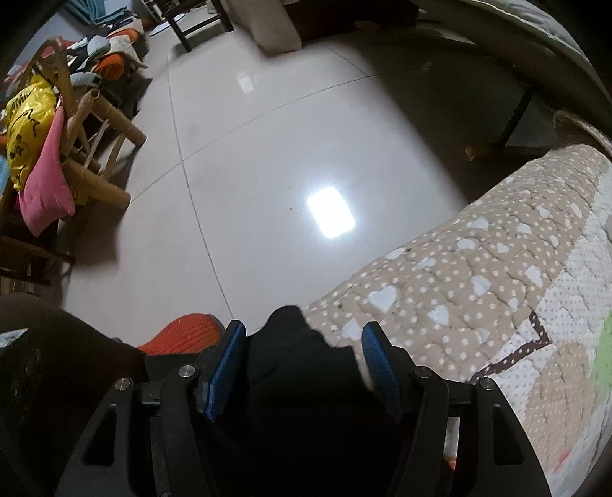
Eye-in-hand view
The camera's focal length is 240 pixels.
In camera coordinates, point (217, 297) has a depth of 48.1 centimeters.
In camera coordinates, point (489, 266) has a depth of 10.7 centimeters.
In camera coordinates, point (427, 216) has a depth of 43.5 centimeters.
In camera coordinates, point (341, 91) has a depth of 51.6 centimeters.
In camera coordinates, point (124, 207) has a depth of 56.8 centimeters.
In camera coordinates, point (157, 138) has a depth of 59.8 centimeters.
